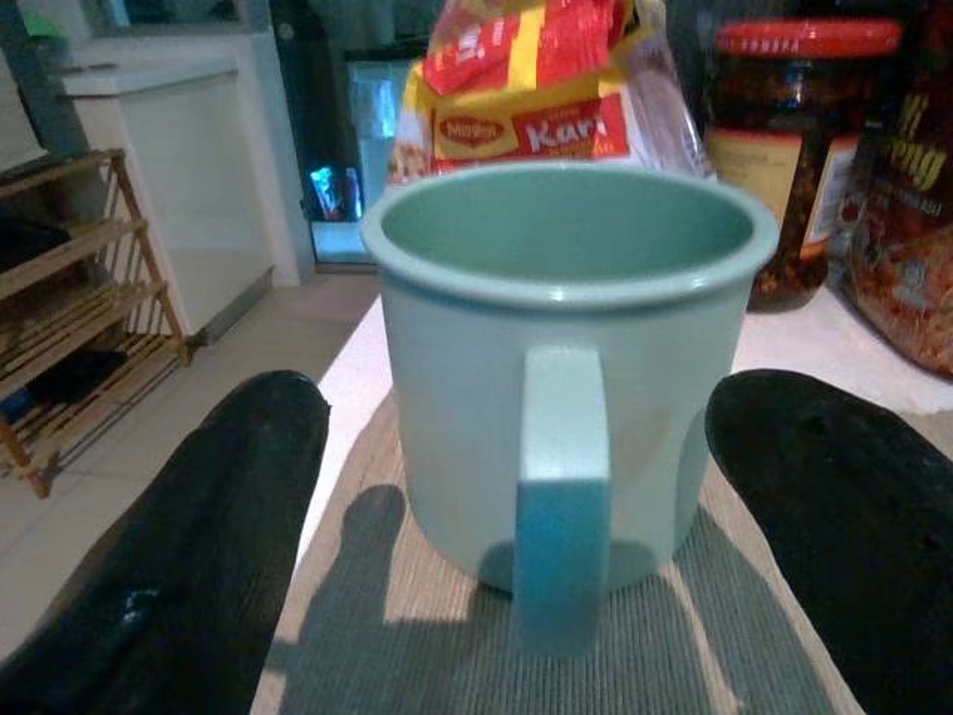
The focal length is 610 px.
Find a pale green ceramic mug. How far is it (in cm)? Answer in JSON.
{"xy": [563, 298], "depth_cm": 9.4}
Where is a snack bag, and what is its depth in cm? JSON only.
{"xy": [521, 81], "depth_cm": 15.9}
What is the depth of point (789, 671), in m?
0.120
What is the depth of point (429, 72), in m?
0.168
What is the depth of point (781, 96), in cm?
21.5
